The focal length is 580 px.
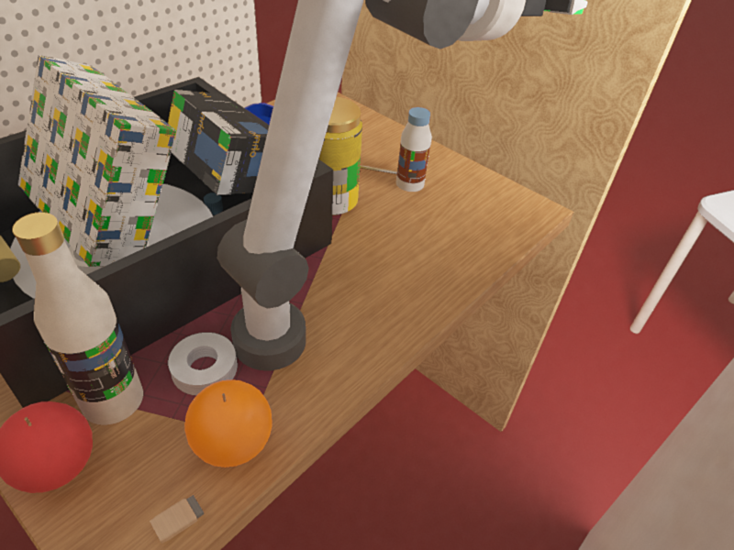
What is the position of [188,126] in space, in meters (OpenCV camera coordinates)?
(-0.230, -0.192, 0.748)

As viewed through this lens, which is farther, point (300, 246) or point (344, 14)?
point (300, 246)

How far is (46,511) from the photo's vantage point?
0.510 m

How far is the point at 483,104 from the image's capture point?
0.979 m

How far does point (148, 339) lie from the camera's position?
2.094 ft

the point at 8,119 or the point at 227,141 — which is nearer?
the point at 227,141

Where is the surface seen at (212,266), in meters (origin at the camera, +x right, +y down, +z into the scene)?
(-0.172, -0.010, 0.645)

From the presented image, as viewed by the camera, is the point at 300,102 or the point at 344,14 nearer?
the point at 344,14

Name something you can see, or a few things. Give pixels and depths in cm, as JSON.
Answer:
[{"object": "plug", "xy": [176, 518], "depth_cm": 50.4}, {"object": "bottle", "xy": [78, 325], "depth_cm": 47.6}]

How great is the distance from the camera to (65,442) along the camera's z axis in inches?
19.40

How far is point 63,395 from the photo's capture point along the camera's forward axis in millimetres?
593

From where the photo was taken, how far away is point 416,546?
1212 mm

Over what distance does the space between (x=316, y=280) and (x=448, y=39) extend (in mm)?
359

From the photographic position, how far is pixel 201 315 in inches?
26.70

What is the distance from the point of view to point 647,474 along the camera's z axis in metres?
0.909

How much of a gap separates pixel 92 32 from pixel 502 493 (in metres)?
1.217

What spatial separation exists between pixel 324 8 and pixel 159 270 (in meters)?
0.313

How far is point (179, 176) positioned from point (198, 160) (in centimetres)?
13.6
